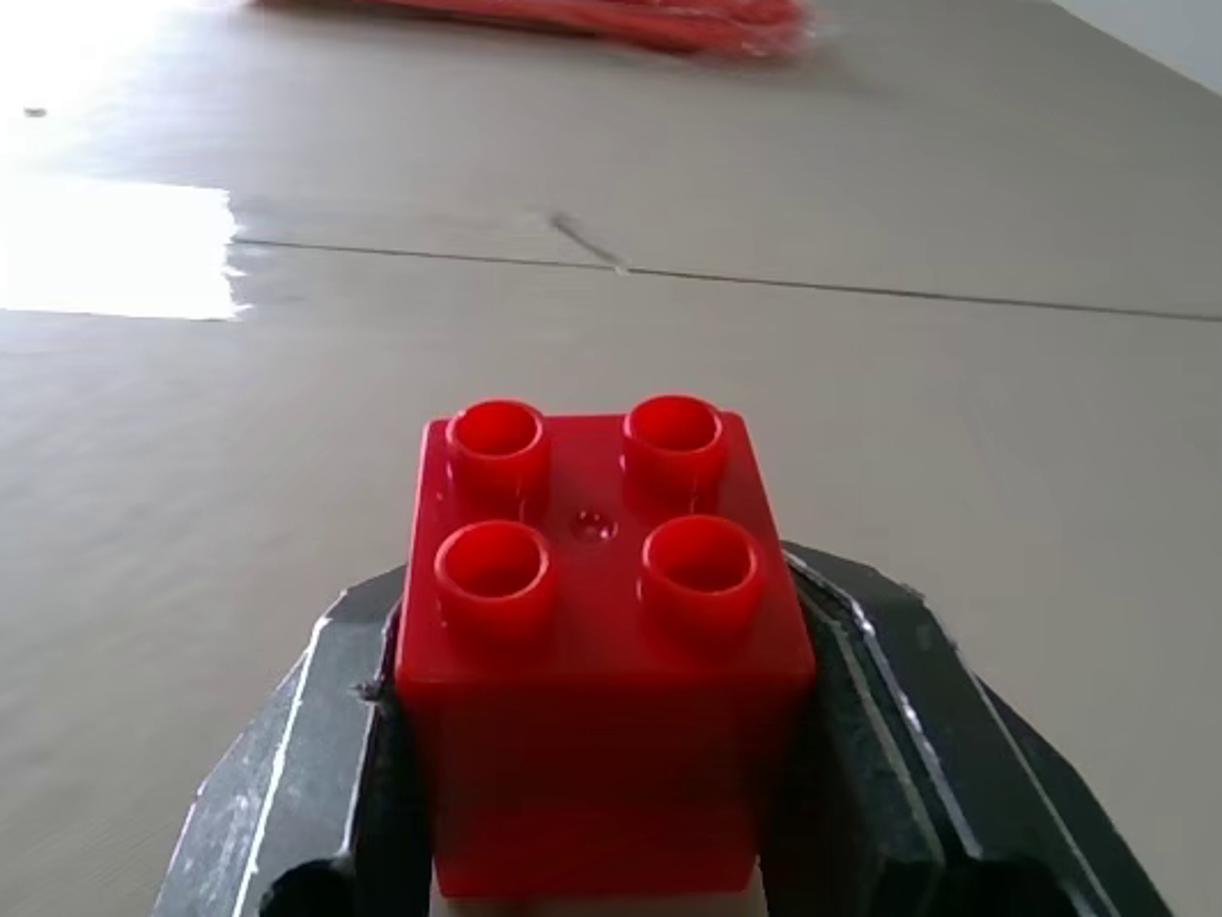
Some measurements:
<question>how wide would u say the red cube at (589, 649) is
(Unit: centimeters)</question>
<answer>Around 3.1 cm across.</answer>
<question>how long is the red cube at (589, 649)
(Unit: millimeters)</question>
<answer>My estimate is 45 mm.</answer>
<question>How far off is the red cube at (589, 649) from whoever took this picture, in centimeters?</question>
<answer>Maybe 6.7 cm.</answer>
